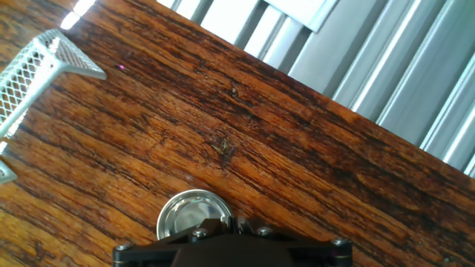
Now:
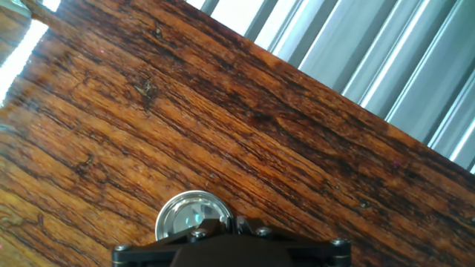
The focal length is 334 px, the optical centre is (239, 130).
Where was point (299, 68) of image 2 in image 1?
[378, 123]
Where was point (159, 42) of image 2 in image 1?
[236, 101]
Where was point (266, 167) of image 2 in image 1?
[347, 225]
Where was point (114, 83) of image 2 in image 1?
[191, 142]
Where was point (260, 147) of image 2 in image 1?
[341, 204]
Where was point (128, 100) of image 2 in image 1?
[205, 159]
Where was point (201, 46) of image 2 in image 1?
[277, 103]
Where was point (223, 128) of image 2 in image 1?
[301, 185]
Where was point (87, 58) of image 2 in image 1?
[163, 119]
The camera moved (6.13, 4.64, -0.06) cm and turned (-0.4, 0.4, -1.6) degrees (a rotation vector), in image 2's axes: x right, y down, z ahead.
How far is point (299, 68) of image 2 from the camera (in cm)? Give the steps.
Match in image 1: (378, 123)
Lens distortion: small
With the camera's turn undone = (378, 123) rotated by (0.4, -0.4, 1.6) degrees = (375, 125)
Parallax in x = 375 − 299 = 76 px
Pixels from centre = 375 − 239 = 136 px
Depth = (focal length × move right − pixels from centre × move ahead) / parallax = (334 × 6.13 − 136 × (-0.06)) / 76 = (2047.42 − (-8.16)) / 76 = 2055.58 / 76 = 27.0 cm
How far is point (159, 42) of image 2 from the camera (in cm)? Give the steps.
Match in image 1: (236, 101)
Lens distortion: small
With the camera's turn undone = (236, 101) rotated by (0.4, -0.4, 1.6) degrees = (235, 99)
Parallax in x = 235 − 159 = 76 px
Pixels from centre = 235 − 239 = -4 px
Depth = (focal length × move right − pixels from centre × move ahead) / parallax = (334 × 6.13 − (-4) × (-0.06)) / 76 = (2047.42 − 0.24) / 76 = 2047.18 / 76 = 26.9 cm
